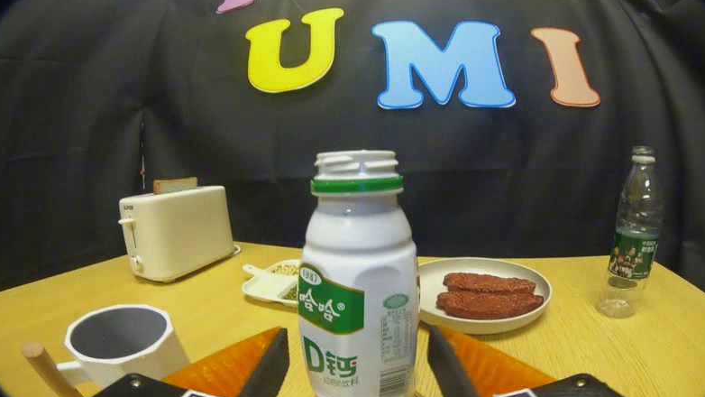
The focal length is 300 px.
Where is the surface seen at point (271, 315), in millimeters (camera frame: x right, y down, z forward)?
(-108, 175, 352)

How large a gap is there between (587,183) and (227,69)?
1.19 metres

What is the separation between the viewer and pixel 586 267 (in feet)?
1.33

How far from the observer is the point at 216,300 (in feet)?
1.31

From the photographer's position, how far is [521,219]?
67.5 centimetres

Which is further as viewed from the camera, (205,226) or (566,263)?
(205,226)

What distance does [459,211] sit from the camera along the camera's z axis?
0.72 metres

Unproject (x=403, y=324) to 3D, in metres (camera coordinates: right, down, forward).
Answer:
(0.021, 0.061, 0.113)

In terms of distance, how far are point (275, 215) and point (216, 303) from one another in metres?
0.51

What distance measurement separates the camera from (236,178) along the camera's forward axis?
0.90 m

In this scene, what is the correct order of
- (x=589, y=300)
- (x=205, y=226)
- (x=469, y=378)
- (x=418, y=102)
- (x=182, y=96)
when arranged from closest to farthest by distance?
(x=469, y=378), (x=589, y=300), (x=205, y=226), (x=418, y=102), (x=182, y=96)

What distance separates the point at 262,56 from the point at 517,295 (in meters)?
0.98

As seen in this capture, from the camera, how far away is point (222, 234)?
0.64 meters

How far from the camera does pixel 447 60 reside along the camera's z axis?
2.192 feet

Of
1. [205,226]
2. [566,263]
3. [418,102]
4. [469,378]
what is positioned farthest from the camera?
[418,102]

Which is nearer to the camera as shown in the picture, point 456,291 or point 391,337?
point 391,337

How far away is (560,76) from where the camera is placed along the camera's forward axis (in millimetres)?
585

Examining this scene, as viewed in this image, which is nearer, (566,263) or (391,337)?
(391,337)

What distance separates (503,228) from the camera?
2.266 ft

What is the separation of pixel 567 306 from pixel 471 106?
57.6 centimetres

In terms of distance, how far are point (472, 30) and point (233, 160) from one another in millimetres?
848

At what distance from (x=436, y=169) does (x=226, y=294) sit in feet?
1.88

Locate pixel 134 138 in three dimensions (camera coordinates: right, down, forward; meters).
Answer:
(-0.900, -0.301, 0.958)
